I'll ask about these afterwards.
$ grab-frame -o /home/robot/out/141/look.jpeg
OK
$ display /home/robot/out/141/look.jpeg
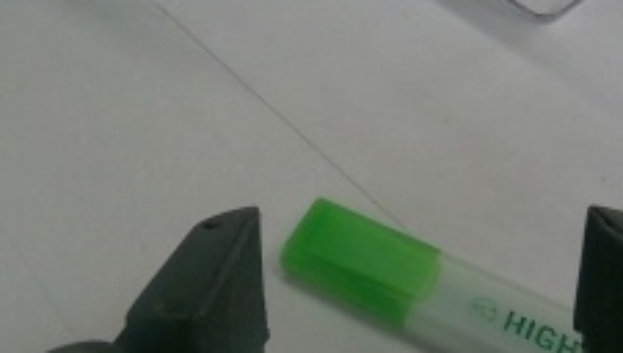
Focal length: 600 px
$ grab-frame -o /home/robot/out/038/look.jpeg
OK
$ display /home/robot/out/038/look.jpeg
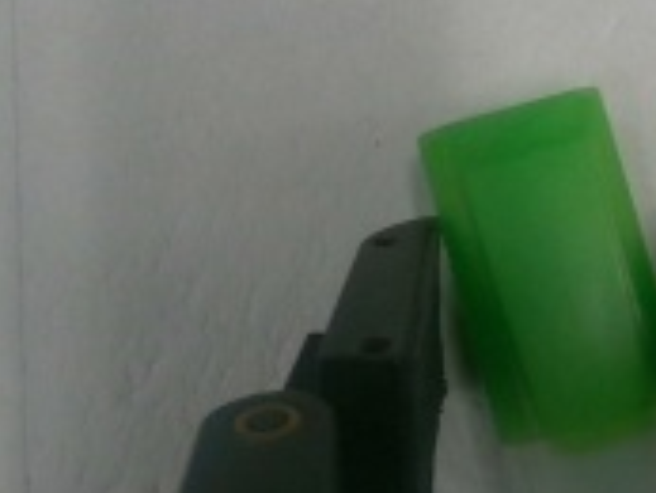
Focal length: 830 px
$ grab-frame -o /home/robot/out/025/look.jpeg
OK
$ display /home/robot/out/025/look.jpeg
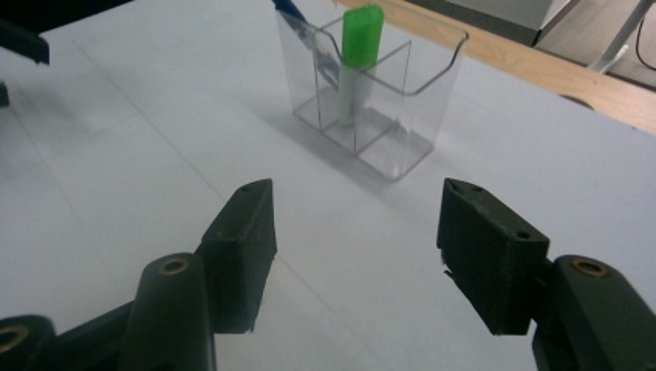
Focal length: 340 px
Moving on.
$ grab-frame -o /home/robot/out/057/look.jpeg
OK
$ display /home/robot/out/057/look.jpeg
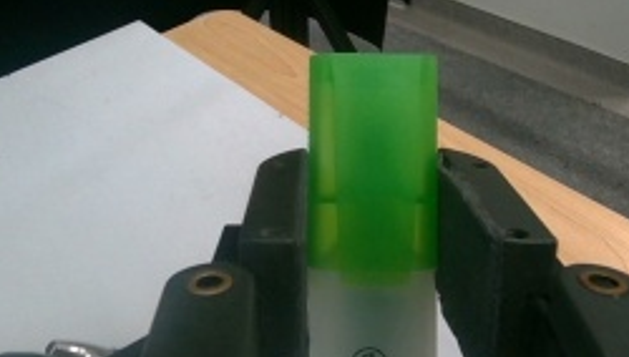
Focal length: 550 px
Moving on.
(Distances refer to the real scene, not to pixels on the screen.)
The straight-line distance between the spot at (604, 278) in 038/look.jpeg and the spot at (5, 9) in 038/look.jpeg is 9.0 cm.
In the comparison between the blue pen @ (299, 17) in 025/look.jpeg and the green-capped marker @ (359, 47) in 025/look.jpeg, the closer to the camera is the green-capped marker.
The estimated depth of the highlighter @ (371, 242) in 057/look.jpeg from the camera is 9.2 cm.
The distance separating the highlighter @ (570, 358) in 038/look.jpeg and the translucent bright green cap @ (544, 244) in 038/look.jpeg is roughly 1.4 cm.
